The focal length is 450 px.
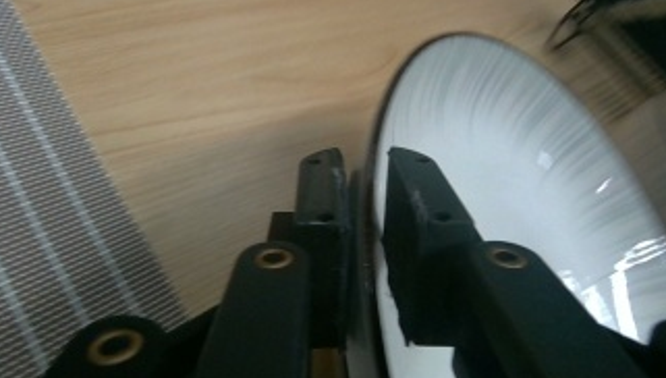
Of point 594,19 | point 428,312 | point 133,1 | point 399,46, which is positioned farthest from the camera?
point 594,19

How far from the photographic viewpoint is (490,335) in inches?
2.42

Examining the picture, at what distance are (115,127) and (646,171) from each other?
0.234 m

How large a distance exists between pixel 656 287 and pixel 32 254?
237mm

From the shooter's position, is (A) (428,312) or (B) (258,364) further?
(A) (428,312)

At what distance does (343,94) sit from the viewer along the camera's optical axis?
219mm

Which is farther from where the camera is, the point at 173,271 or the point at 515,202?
the point at 515,202

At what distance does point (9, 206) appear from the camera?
5.10 inches

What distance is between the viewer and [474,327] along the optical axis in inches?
2.70

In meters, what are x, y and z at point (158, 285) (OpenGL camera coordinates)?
(-0.053, -0.030, -0.138)

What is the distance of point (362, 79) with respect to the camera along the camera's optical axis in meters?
0.232

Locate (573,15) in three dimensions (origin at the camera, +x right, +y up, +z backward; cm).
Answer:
(18.0, 13.0, -33.6)

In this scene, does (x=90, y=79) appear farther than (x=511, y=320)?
Yes

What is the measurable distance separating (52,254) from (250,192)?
0.219 feet

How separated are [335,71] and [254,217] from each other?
0.319 feet

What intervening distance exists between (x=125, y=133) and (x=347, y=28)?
0.465 feet

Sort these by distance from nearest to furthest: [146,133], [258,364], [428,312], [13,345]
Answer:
1. [258,364]
2. [428,312]
3. [13,345]
4. [146,133]

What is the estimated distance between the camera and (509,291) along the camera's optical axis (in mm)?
64

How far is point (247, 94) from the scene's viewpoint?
19.2 centimetres

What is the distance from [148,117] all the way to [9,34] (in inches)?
2.24

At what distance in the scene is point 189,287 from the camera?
0.465ft

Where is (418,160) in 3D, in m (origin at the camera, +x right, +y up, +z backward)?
(0.020, 0.007, -0.106)

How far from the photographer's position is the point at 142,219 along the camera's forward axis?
0.479ft
